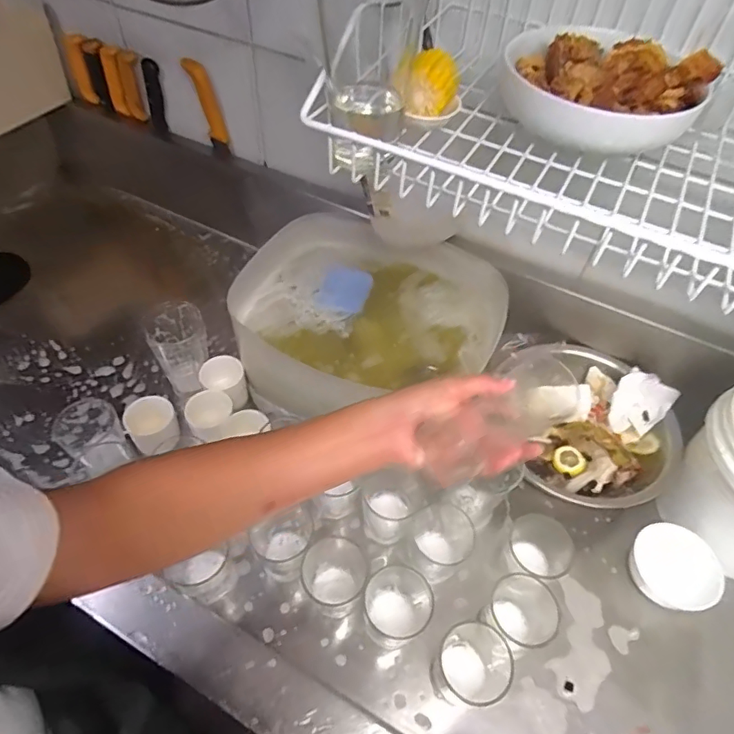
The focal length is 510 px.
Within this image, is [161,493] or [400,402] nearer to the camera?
[161,493]

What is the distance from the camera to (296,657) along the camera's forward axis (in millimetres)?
611

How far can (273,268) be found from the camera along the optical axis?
82.1 cm

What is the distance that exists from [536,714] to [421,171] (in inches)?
23.99

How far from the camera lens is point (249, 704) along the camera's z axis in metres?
0.556

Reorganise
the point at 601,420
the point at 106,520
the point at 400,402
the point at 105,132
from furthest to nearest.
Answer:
the point at 105,132
the point at 601,420
the point at 400,402
the point at 106,520

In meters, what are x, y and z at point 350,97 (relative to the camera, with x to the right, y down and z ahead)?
(-0.015, -0.242, 0.460)

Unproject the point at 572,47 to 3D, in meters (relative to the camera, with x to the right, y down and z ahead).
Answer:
(0.215, -0.335, 0.536)

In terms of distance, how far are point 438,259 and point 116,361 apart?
55.6 centimetres

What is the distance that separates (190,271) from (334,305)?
39.9 centimetres

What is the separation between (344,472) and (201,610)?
31.2cm

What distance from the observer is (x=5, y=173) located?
101.7 centimetres

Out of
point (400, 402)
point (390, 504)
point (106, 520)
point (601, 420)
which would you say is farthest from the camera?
point (601, 420)

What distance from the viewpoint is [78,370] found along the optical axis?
85.1cm

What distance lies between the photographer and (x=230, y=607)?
673mm

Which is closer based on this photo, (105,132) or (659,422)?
(659,422)

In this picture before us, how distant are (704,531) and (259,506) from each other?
58.4cm

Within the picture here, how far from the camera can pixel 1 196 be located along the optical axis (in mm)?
1040

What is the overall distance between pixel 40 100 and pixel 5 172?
0.159m

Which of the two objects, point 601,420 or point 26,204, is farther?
point 26,204

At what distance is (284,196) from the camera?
3.302ft

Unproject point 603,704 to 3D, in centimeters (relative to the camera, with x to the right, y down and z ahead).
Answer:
(38.4, 54.8, 83.0)

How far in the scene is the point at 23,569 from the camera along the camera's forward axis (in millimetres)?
298
